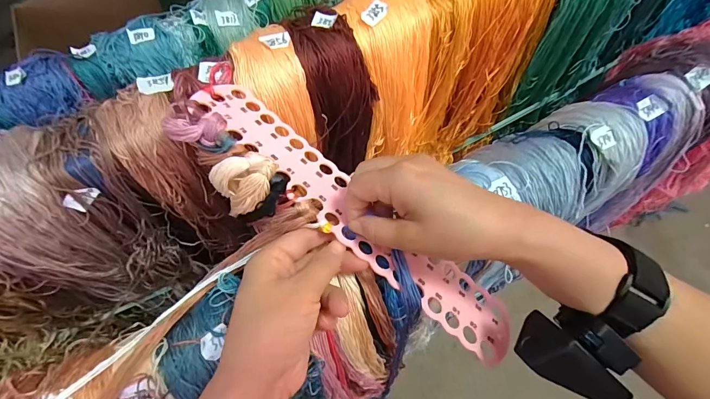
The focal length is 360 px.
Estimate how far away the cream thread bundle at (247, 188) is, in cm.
25.0
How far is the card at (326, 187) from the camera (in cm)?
27.0
